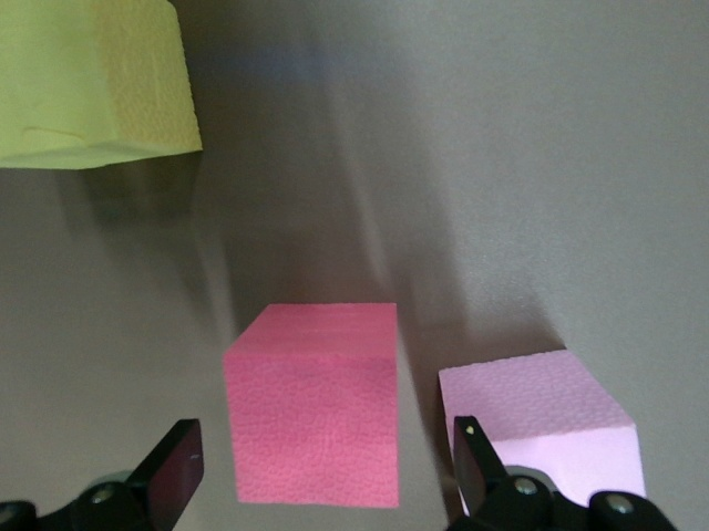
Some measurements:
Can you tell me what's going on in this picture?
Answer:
Three coloured blocks sit on a plain surface, with the dark fingers of a gripper reaching in from the bottom edge.
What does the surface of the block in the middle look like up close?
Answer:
It has a fine, dimpled texture all over its front face.
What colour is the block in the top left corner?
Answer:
Pale yellow
The yellow cube @ (94, 83) closer than the spot at pixel (21, 205)? Answer yes or no.
Answer:
yes
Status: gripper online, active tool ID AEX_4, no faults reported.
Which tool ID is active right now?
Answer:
AEX_4
Identify the one closer to the camera: the spot at pixel (129, 168) or the red cube @ (312, 403). Tell me briefly.
Answer:
That would be the red cube @ (312, 403).
i need the depth for the pink cube @ (538, 415)
No need to be exact. Tell me briefly.
Answer:
Maybe 6 in.
Is the spot at pixel (284, 165) out past 10 in from the camera? Answer yes or no.
Answer:
no
